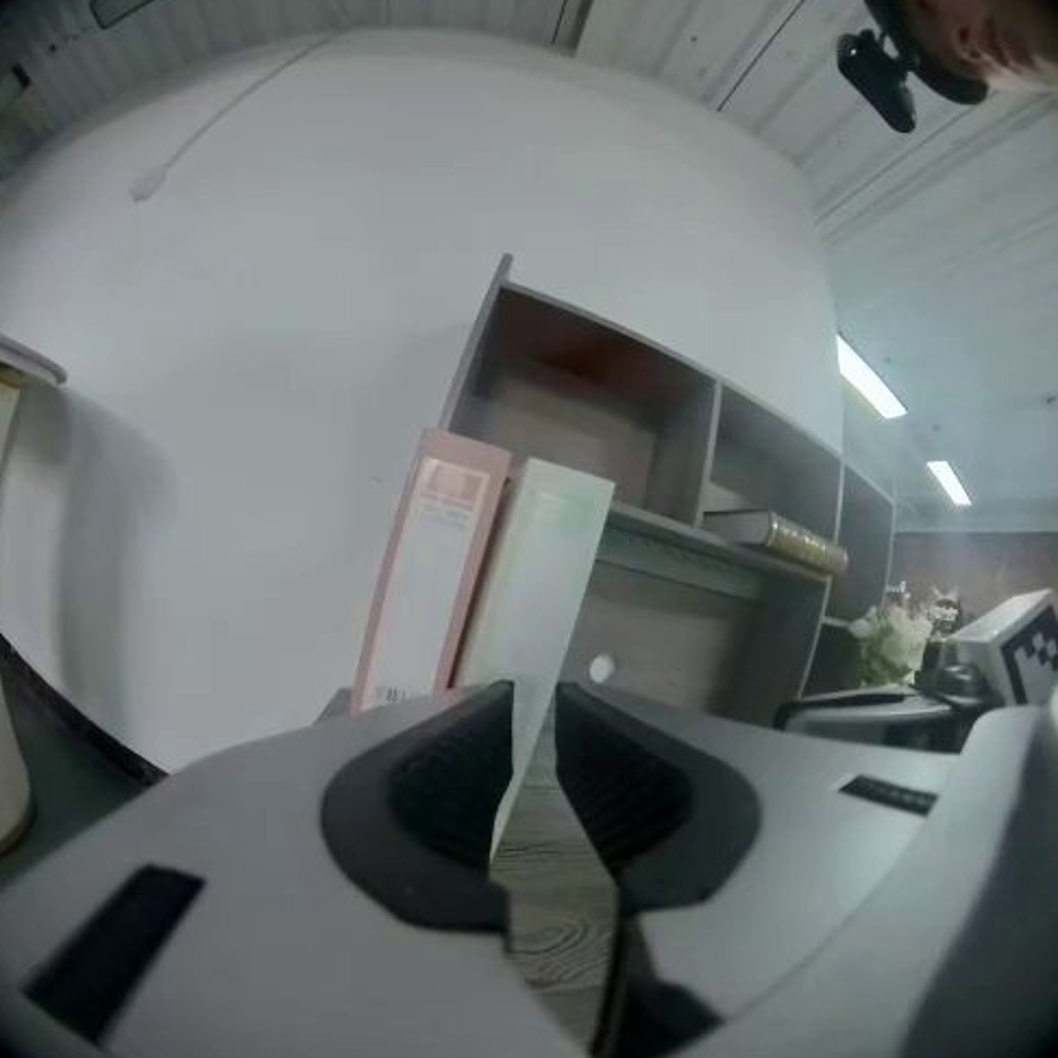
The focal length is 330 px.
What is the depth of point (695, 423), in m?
0.406
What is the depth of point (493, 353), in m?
0.445
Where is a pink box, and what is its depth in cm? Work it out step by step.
Pixel: (434, 554)
Opposite edges: (381, 566), (471, 591)
Span in the image = √((471 - 381)² + (591 - 566)²) = 93 px
Actual span ≈ 5.7 cm
Distance from the camera = focal length × actual span / span in the image = 330 × 5.7 / 93 = 20.2 cm
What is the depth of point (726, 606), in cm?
52.5
